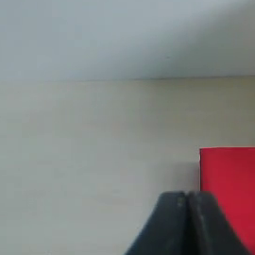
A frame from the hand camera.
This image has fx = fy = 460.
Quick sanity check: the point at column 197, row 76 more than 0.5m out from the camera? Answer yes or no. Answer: yes
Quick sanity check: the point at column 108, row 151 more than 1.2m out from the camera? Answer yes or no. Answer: no
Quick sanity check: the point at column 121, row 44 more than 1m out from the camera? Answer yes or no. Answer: no
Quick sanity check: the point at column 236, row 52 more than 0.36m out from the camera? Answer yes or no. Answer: yes
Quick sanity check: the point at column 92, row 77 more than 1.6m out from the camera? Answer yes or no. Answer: no
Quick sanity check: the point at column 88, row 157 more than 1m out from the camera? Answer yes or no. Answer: no
